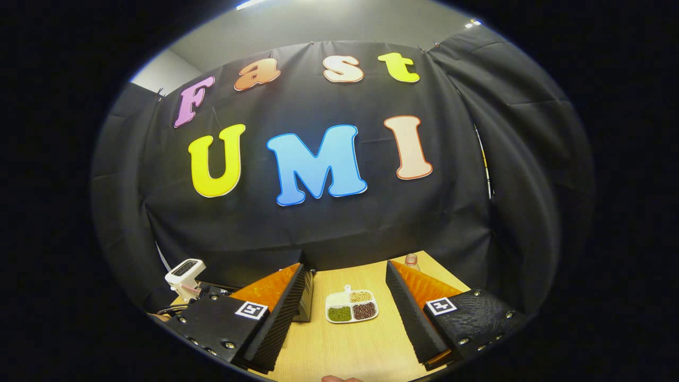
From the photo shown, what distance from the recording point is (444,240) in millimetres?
671

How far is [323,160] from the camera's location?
1.996 feet

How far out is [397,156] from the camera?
0.634 meters

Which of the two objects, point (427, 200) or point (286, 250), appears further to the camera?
point (427, 200)

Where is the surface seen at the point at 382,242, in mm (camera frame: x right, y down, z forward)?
(175, 227, 673)

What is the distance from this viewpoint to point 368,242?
66.7 cm

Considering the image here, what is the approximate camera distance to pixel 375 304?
15.95 inches

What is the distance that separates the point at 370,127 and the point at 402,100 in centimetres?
23.6

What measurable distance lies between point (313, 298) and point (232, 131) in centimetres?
79.3

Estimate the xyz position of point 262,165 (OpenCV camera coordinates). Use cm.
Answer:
(-29.8, -12.3, 59.1)

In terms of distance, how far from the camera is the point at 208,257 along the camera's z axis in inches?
22.93

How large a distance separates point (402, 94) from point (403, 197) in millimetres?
531

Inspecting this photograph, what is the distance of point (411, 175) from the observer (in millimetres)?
644

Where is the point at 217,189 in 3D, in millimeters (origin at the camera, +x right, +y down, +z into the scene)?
(-509, -25, 571)

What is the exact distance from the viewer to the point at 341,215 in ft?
2.105

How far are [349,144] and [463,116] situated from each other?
2.039ft

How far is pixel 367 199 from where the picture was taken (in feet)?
2.110

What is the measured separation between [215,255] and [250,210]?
34.5cm

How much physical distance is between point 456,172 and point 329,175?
1.872 ft
